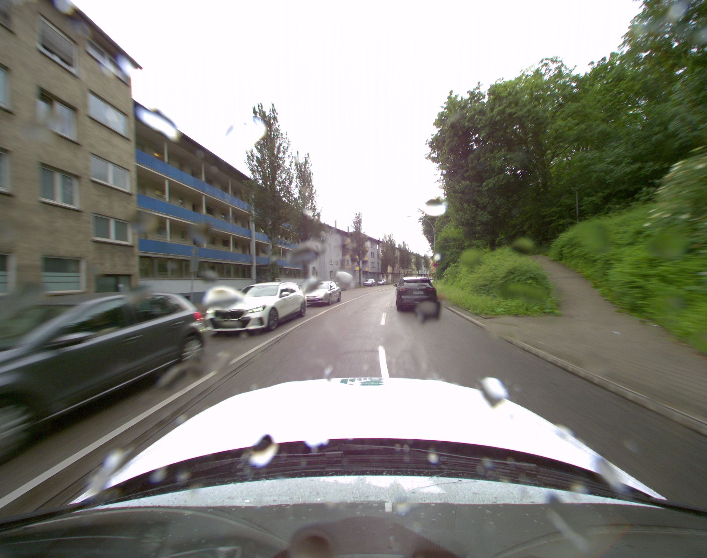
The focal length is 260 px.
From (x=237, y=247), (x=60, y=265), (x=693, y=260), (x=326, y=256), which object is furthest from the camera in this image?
(x=326, y=256)

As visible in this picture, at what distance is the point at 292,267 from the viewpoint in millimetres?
38404

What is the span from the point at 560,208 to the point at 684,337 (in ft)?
71.1

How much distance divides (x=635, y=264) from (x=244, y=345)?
11.5 meters

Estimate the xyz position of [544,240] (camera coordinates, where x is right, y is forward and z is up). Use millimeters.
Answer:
(17841, 25428, 3541)

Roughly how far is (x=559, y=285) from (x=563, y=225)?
1338 cm

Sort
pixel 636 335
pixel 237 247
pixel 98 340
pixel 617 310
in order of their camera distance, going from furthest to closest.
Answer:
pixel 237 247, pixel 617 310, pixel 636 335, pixel 98 340

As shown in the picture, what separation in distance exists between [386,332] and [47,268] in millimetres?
13170

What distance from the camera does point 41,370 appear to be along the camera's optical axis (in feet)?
8.59

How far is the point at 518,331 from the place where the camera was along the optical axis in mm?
6911

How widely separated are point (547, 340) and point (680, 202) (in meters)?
5.46

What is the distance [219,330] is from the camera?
7380mm

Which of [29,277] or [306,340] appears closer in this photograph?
[306,340]

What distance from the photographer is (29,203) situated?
9580 millimetres

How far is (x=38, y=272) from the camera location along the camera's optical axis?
384 inches

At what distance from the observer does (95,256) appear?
38.8 ft

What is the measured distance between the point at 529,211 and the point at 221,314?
27555mm

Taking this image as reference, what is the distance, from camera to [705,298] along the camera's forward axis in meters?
5.66

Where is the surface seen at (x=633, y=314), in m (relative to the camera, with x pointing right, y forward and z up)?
(7.82, 7.53, -1.03)

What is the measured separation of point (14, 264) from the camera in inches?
361

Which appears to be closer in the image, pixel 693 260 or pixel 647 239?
pixel 693 260

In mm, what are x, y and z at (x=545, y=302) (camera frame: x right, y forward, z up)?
(6455, 9112, -839)
